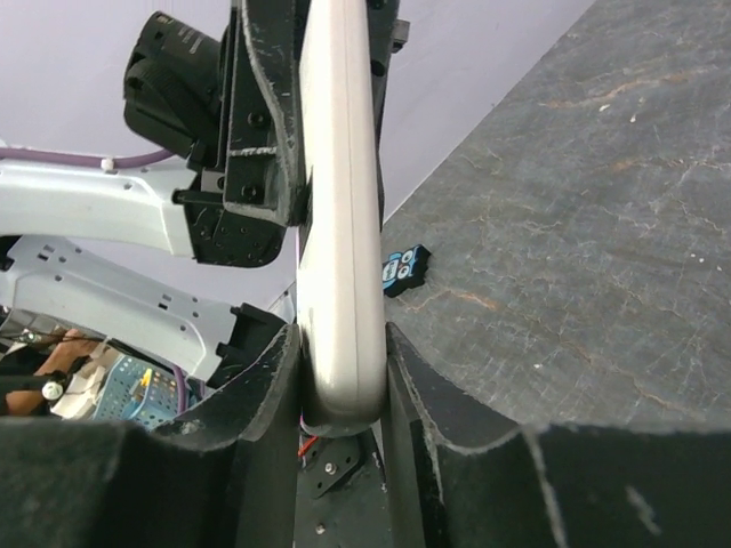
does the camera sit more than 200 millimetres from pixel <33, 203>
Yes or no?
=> Yes.
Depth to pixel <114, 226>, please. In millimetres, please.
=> I'd estimate 340 millimetres.
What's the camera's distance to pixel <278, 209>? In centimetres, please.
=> That's 16.1 centimetres.
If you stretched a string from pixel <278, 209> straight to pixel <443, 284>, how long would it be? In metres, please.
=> The distance is about 0.384 metres.
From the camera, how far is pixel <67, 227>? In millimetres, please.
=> Somewhere near 345 millimetres.
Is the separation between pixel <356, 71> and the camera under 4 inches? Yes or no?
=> No.
